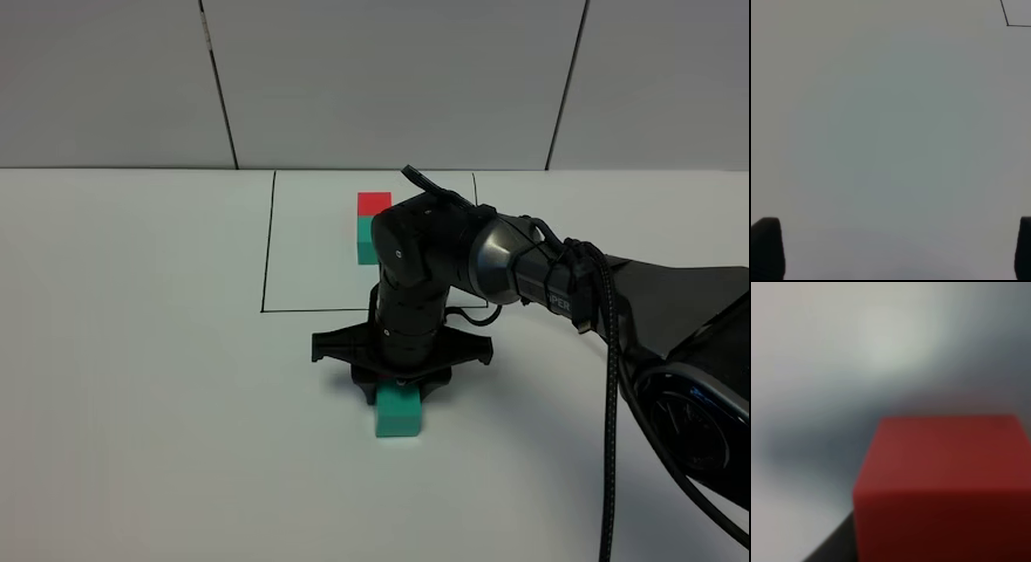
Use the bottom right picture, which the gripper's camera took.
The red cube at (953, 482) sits 1.9 inches from the gripper's fingertips.
